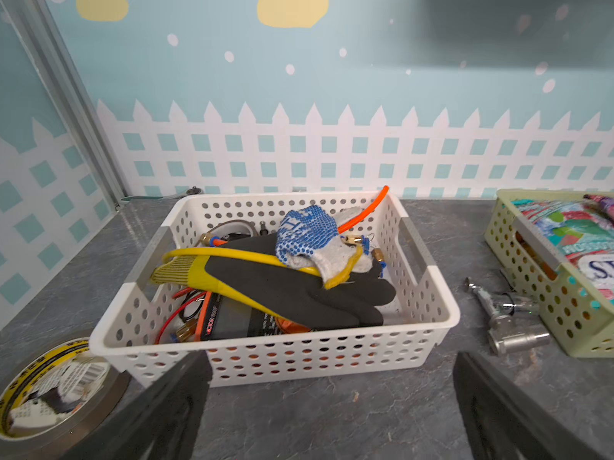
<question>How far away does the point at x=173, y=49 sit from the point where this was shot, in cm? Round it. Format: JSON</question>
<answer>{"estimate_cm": 41}</answer>
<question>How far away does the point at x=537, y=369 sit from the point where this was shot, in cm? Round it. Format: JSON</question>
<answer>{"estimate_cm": 26}</answer>
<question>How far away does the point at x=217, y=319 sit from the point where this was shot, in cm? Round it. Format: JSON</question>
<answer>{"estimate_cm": 25}</answer>
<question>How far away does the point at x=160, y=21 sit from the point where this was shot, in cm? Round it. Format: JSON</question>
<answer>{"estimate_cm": 39}</answer>
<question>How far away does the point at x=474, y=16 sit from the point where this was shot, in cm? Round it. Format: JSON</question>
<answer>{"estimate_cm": 37}</answer>
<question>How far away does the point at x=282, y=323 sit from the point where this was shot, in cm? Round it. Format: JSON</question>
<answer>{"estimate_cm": 25}</answer>
